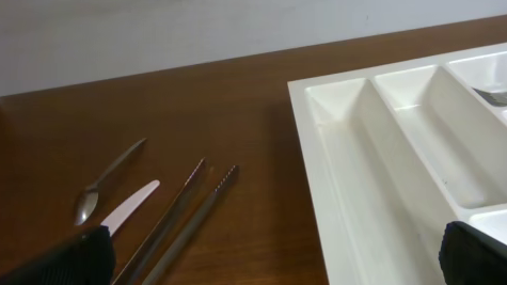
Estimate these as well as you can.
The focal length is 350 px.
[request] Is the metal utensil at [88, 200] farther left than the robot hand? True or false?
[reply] true
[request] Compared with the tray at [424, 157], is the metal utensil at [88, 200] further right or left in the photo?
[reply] left
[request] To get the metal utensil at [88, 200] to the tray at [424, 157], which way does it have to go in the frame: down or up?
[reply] up
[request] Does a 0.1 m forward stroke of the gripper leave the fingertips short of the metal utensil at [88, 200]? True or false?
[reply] true
